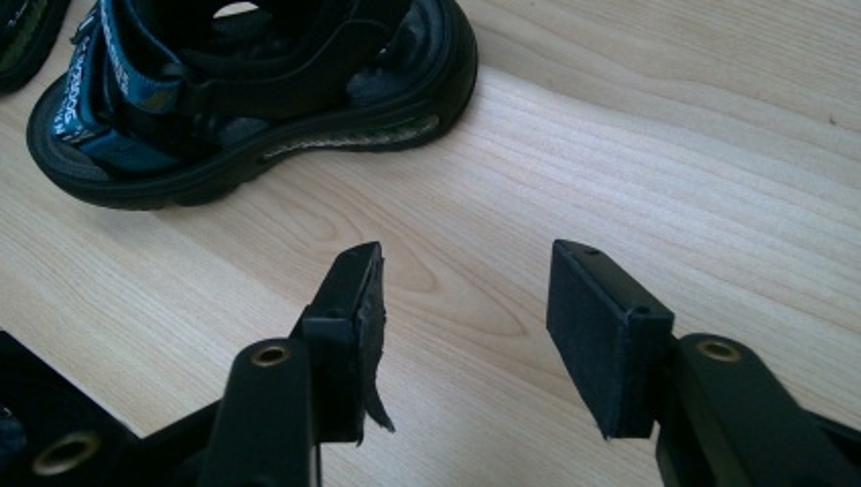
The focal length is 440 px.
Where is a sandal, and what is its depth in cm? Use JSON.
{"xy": [197, 94], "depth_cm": 13.6}
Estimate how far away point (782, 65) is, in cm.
18.0
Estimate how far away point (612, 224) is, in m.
0.18
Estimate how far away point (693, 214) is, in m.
0.17
